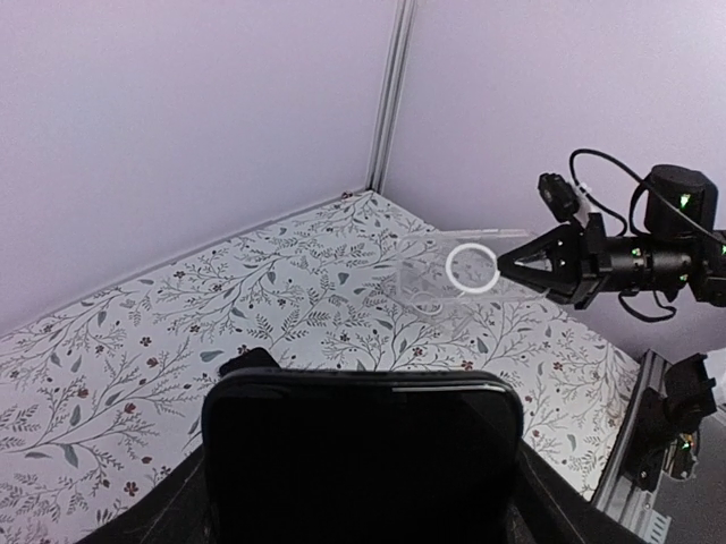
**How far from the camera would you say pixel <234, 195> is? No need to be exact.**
Looks like 67 centimeters.

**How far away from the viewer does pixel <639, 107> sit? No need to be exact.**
Somewhere near 48 centimeters.

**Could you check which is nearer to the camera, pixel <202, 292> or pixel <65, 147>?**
That's pixel <65, 147>.

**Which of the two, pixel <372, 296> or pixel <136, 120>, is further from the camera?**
My answer is pixel <372, 296>.

